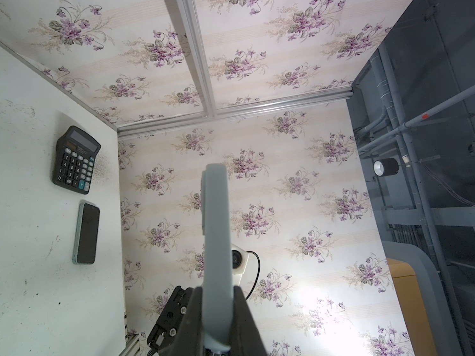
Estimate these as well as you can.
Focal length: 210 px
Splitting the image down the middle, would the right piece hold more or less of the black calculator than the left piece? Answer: less
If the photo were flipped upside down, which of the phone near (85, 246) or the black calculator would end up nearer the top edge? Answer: the phone
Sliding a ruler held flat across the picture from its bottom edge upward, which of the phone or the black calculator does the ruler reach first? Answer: the phone
